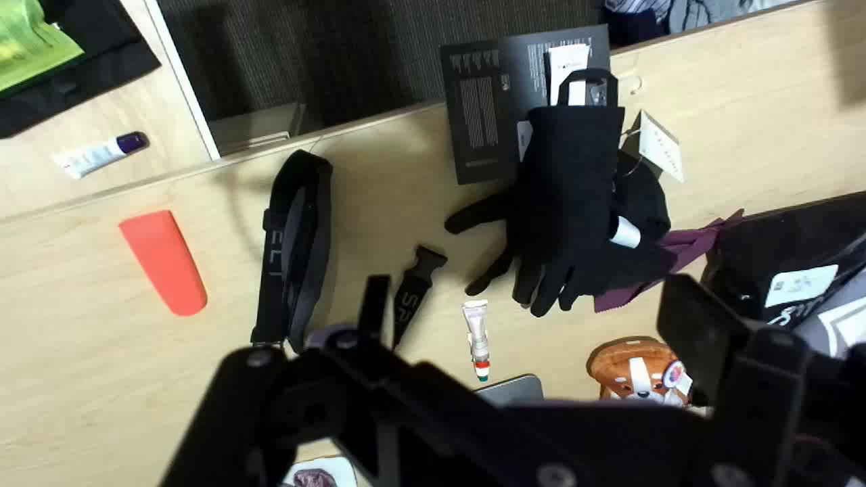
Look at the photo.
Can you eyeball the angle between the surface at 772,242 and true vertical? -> 53°.
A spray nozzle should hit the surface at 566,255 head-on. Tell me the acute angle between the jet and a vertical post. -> 27°.
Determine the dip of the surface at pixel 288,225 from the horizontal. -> 28°.
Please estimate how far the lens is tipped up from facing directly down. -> 28°.
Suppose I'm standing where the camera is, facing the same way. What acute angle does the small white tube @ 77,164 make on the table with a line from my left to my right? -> 15°.
